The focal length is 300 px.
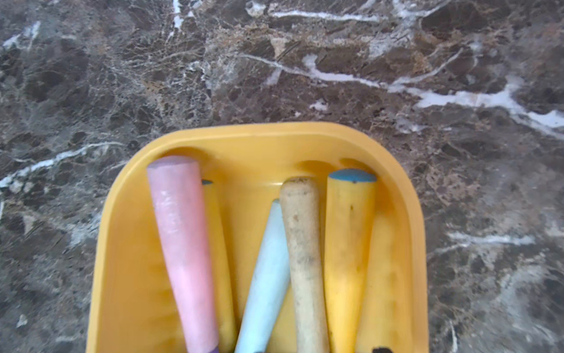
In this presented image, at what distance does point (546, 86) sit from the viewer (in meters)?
0.170

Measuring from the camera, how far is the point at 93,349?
0.511ft

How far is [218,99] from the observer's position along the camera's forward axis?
241 mm

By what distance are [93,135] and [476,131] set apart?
0.966 feet

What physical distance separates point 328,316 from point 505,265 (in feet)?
0.359

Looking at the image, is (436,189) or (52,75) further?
(52,75)

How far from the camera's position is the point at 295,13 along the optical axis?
0.234m

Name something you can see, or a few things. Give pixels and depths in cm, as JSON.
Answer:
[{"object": "storage box", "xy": [122, 265], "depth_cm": 17.0}]

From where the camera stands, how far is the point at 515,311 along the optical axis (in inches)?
6.04

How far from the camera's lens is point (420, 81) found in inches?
7.69

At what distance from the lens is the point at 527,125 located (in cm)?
17.0

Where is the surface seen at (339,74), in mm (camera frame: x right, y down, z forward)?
(42, -67, 214)

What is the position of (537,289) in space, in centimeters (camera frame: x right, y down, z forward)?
(14.7, 6.0, 15.2)

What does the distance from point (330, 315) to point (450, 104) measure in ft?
0.473

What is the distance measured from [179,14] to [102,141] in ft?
0.384

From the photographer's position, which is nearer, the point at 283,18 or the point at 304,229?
the point at 304,229

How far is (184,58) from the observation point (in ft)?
0.847

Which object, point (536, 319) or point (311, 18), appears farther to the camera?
point (311, 18)
